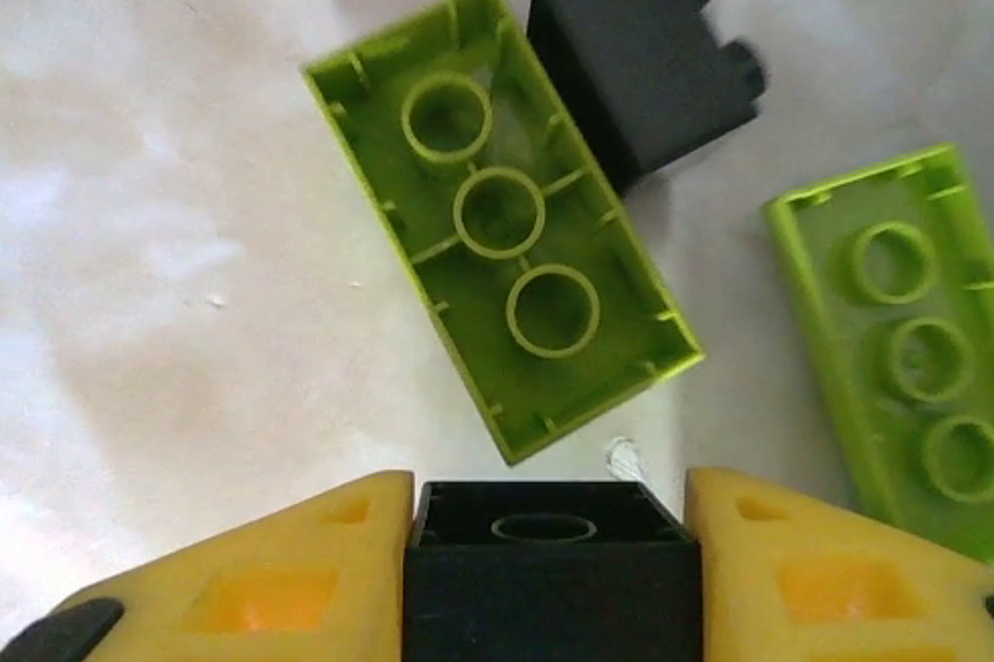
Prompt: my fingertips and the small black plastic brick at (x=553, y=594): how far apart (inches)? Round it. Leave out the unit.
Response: 1

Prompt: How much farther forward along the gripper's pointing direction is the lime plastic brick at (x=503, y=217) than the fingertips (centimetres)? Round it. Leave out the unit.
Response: 4

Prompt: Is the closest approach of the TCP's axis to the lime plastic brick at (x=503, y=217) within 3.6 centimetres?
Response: yes

